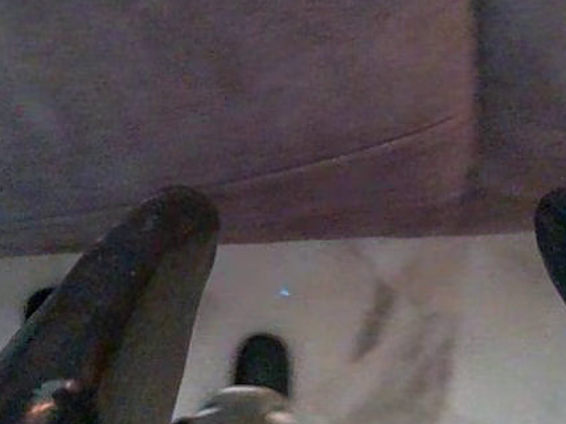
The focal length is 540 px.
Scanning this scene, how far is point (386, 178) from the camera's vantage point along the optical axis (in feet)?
0.900

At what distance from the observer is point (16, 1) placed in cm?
21.9

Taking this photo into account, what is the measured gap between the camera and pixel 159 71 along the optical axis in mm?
230

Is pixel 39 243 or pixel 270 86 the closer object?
pixel 270 86

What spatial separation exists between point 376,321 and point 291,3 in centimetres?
50.3

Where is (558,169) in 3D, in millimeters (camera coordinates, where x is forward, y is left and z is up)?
(270, -143, 22)

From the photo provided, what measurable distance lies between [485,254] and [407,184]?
41.5 cm

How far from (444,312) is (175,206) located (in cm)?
61.6

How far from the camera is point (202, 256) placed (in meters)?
0.096

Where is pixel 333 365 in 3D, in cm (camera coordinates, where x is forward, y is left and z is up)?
(66.4, -6.3, -18.6)

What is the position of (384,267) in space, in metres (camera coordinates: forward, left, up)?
(0.658, -0.124, -0.067)

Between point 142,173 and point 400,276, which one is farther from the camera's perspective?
point 400,276

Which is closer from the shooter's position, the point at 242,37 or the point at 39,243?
the point at 242,37

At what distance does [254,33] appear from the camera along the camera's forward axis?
0.740 feet

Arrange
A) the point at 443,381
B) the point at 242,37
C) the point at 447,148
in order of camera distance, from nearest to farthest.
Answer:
1. the point at 242,37
2. the point at 447,148
3. the point at 443,381

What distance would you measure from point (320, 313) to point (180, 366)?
588 millimetres

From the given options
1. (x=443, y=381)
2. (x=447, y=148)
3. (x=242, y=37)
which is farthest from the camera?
(x=443, y=381)

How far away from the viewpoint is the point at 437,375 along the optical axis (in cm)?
65.3

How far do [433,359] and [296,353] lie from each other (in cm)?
16.6

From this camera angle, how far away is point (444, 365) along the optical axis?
0.652 meters

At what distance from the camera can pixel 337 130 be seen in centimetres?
24.8

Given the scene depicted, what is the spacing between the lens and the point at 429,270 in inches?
25.72

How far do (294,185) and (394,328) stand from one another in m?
0.437
